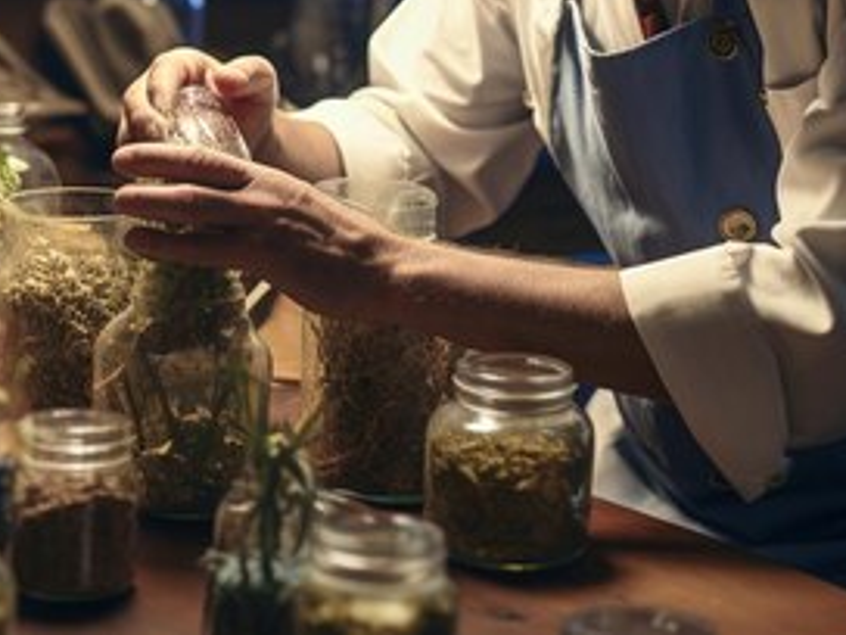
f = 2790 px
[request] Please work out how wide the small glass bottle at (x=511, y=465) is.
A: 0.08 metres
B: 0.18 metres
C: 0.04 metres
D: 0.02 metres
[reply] A
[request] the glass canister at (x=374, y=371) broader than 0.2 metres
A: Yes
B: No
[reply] B
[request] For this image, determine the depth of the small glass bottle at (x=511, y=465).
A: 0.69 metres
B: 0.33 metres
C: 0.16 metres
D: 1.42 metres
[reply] D
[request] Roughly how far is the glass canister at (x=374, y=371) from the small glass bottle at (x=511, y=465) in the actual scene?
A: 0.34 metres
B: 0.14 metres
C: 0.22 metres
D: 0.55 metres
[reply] B
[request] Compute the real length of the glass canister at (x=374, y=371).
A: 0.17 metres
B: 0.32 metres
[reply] A
